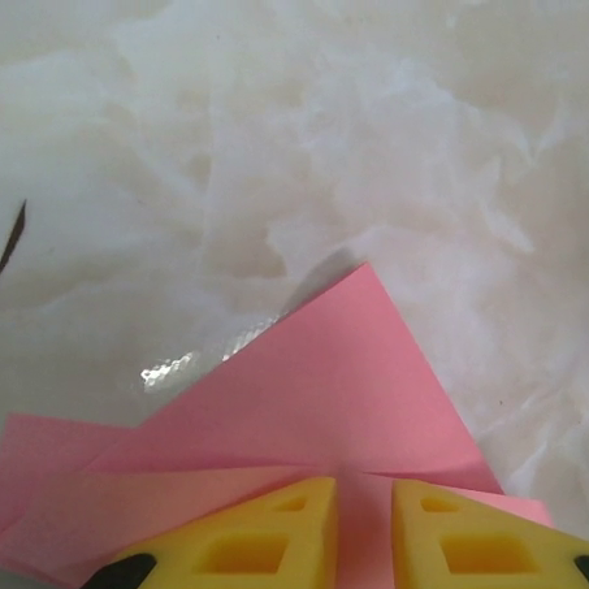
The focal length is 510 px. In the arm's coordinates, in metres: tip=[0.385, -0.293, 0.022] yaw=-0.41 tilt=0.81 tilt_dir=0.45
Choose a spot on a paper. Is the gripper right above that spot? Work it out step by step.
Paper: at (330, 390)
Spot straight below the gripper: (349, 497)
Offset right in the picture ~ -0.005 m
Offset up in the picture ~ 0.021 m
Picture right, in the arm's axes = (cos(yaw), sin(yaw)) = (cos(-0.41), sin(-0.41)) = (0.917, -0.399)
Picture up, in the arm's axes = (-sin(yaw), cos(yaw)) = (0.399, 0.917)
Move = offset right * picture right + offset up * picture up = -0.005 * (0.917, -0.399) + 0.021 * (0.399, 0.917) = (0.004, 0.021) m
Goal = tip + move = (0.385, -0.293) + (0.004, 0.021) = (0.389, -0.272) m
Length of the move = sqrt(0.004**2 + 0.021**2) = 0.021 m
Lined up (within 0.02 m)? 0.021 >= 0.02, so no
